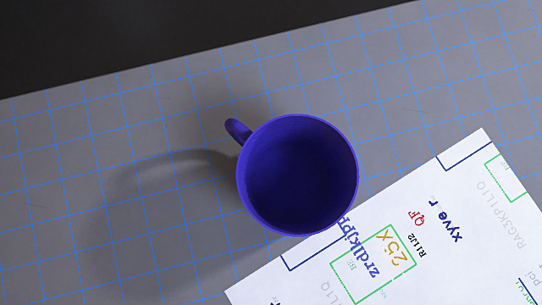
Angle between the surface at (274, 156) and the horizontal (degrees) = 0
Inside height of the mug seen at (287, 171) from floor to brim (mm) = 102
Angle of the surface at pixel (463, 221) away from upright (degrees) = 90
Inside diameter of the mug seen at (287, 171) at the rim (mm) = 87
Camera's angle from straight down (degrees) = 8
